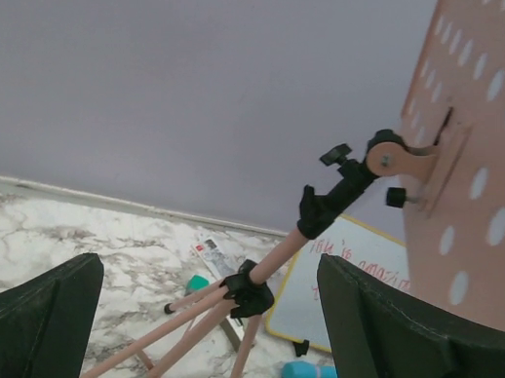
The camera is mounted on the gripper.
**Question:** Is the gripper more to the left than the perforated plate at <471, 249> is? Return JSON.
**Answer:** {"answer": true}

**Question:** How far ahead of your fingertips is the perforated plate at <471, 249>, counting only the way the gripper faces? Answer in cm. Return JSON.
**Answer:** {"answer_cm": 3.2}

